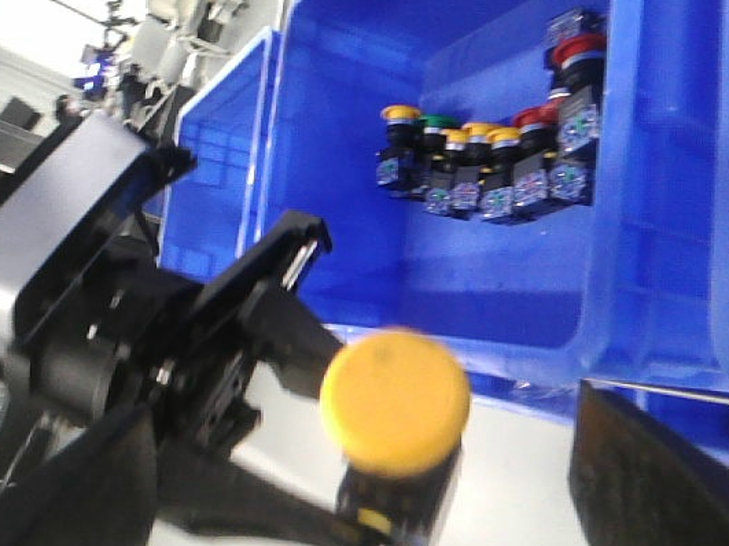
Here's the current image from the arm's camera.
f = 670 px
Query: At which pixel can you see a blue box, and how far away, in inches?
Result: (328, 114), 26 inches
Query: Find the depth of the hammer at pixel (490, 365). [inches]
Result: No hammer visible.
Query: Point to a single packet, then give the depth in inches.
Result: Not in the image.
